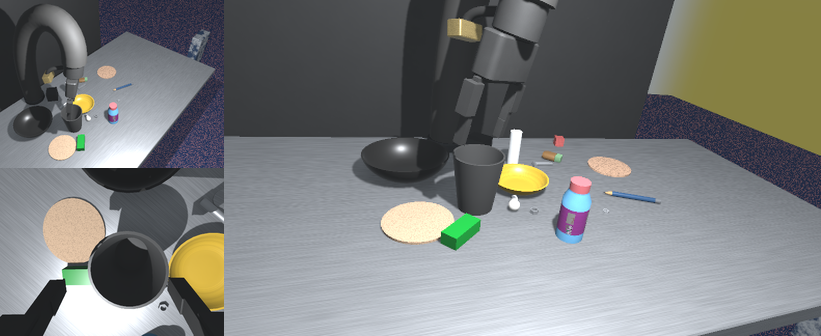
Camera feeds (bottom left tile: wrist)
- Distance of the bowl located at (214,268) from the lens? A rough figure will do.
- about 237 millimetres
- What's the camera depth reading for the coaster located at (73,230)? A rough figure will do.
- about 262 millimetres
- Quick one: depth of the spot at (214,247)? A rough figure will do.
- about 230 millimetres
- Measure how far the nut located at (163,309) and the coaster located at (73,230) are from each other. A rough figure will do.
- about 192 millimetres
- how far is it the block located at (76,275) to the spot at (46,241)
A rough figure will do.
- about 78 millimetres
